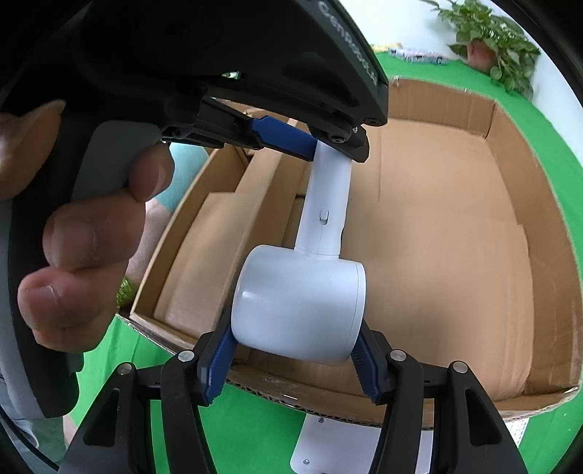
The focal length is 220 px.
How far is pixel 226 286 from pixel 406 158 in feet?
0.85

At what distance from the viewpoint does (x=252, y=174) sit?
0.650 feet

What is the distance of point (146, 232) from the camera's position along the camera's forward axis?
0.631 ft

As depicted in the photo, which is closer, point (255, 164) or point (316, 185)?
point (316, 185)

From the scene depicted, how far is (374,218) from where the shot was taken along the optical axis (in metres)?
0.22

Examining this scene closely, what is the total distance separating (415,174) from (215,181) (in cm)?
22.8

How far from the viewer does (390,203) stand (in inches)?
8.78

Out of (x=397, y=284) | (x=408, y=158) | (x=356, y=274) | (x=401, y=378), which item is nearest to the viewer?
(x=401, y=378)

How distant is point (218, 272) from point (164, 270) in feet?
0.19

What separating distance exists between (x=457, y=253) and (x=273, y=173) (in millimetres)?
193

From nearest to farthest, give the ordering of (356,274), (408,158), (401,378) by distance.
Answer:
(401,378)
(356,274)
(408,158)

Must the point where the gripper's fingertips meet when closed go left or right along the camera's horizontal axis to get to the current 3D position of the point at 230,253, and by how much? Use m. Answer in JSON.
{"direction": "left", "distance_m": 0.048}

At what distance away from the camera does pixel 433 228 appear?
0.20 m

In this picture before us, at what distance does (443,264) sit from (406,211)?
0.224 ft

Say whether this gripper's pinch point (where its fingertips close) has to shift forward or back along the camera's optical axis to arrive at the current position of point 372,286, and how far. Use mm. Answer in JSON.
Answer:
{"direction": "forward", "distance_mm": 61}

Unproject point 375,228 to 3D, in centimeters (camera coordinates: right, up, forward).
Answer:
(8.2, 2.5, 21.5)

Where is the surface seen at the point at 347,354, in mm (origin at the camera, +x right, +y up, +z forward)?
(25, -46, 94)

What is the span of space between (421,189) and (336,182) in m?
0.17

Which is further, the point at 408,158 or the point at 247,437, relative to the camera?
the point at 408,158

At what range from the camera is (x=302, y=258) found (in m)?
0.11

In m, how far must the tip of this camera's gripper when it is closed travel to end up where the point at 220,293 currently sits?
0.06

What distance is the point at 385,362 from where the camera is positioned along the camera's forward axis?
0.248 feet

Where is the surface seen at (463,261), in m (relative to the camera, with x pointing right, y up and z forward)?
(0.164, -0.007, 0.172)

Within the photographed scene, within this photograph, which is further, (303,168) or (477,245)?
(303,168)

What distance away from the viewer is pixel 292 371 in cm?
15.8

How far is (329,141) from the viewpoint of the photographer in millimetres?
96

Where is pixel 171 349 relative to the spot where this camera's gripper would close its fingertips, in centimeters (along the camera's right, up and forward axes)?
(-9.0, -3.3, 0.7)
